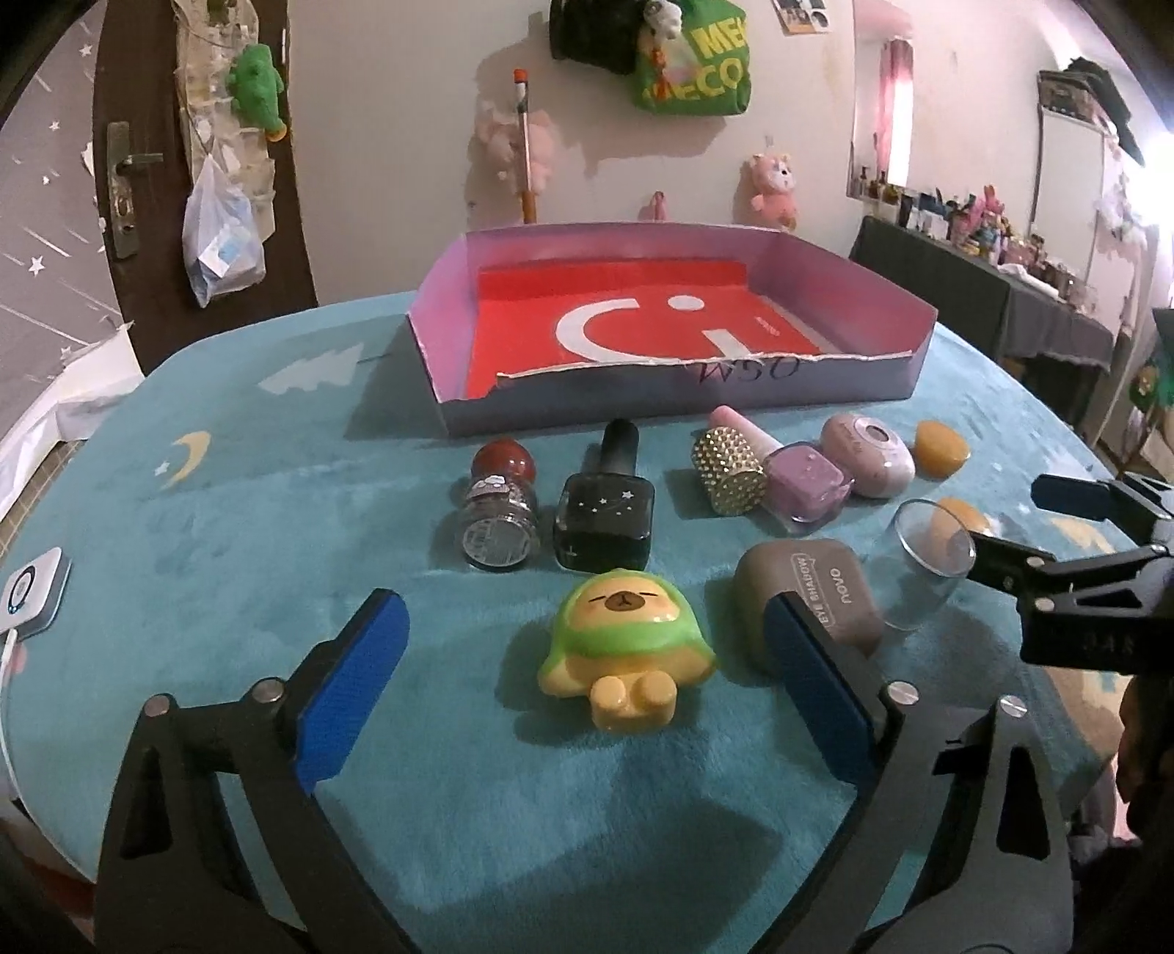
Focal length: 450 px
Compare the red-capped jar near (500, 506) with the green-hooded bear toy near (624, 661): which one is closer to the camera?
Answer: The green-hooded bear toy is closer.
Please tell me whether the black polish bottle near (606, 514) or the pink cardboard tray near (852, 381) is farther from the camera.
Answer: Probably the pink cardboard tray.
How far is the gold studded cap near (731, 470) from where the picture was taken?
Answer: Depth: 17.1 centimeters.
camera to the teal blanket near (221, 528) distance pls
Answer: Roughly 17.2 centimeters from the viewpoint.
